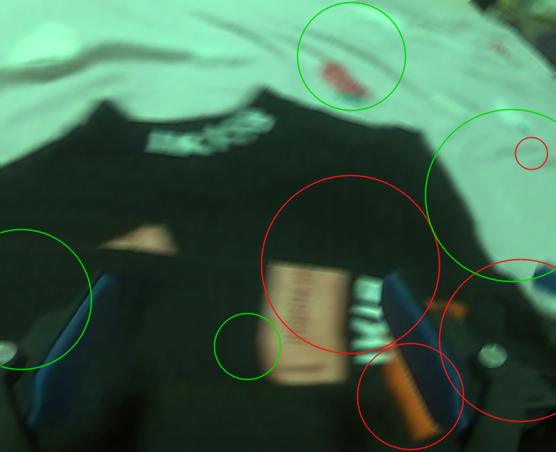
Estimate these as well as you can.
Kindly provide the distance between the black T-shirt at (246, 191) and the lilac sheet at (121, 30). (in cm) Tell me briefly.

Roughly 22 cm.

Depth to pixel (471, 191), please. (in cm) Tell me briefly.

Approximately 33 cm.

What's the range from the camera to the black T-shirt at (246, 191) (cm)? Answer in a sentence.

That's 24 cm.

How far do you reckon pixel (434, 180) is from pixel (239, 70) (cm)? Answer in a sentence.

It's about 20 cm.

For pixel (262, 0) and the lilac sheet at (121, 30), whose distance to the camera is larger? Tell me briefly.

Looks like pixel (262, 0).

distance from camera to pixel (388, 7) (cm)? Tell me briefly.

Approximately 53 cm.

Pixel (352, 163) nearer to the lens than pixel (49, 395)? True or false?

false

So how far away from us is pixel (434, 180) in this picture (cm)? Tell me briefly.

Maybe 30 cm.

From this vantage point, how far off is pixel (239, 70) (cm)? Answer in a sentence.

That's 33 cm.

